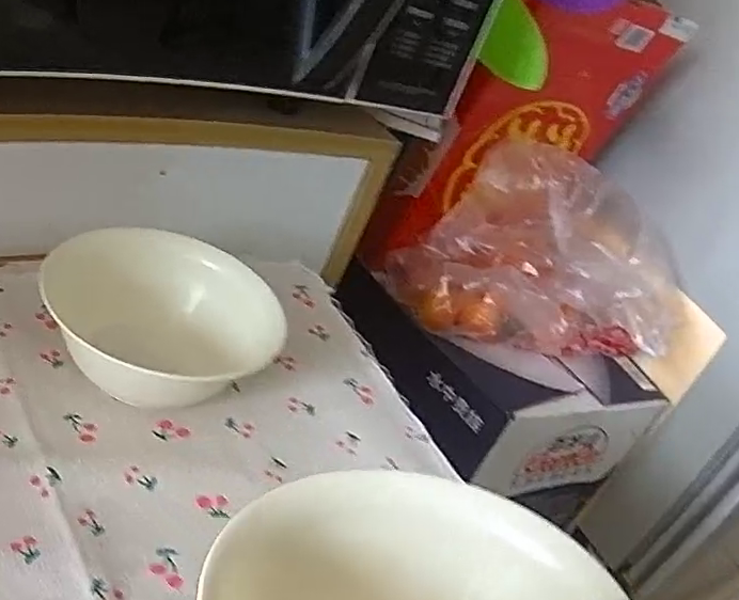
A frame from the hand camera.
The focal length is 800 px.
Query: Estimate the distance between the camera and the point at (498, 487). Answer in centimeters. Answer in a sentence.
Result: Measured from the camera, the point at (498, 487) is 68.8cm away.
Query: What's the camera's distance to the point at (666, 583), in centimeters? Answer in a sentence.
Result: Looking through the camera, the point at (666, 583) is about 80.3cm away.
Query: How far into the scene is the point at (84, 345), counting from the camera, in centimeters? Answer in a sentence.
Result: The image puts the point at (84, 345) at a depth of 30.9cm.
Query: closer to camera: the point at (681, 187) or the point at (253, 290)? Answer in a sentence.
Result: When the point at (681, 187) and the point at (253, 290) are compared by distance to the camera, the closer is the point at (253, 290).
Query: Tell me: the point at (8, 296) or the point at (598, 129), which is nearer the camera? Answer in a sentence.
Result: Weighing the point at (8, 296) against the point at (598, 129) for camera distance, the nearer is the point at (8, 296).
Query: Tell me the distance between the point at (681, 187) and the point at (84, 345). Answer in centimeters. Answer in a sentence.
Result: As the crow flies, the point at (681, 187) to the point at (84, 345) is 65.5cm.
Query: Please determine how far apart the point at (8, 296) and the point at (666, 583) are. Answer in centimeters. Answer in a sentence.
Result: distance from the point at (8, 296) to the point at (666, 583) is roughly 74.1cm
